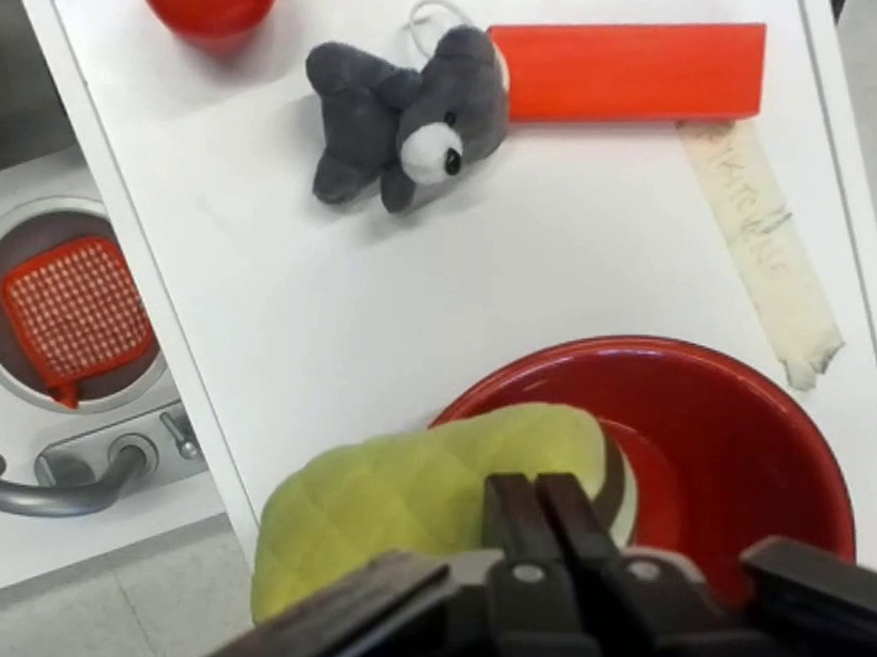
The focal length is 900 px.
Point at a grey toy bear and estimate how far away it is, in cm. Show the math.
Location: (413, 121)
Endpoints: (325, 132), (507, 110)
Size in the image = √((507 - 325)² + (132 - 110)²) = 183 px
Real size ≈ 5.7 cm
Depth = focal length · real size / size in the image = 900 · 5.7 / 183 = 28.0 cm
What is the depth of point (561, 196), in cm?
31.9
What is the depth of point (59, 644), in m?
1.197
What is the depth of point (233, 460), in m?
0.331
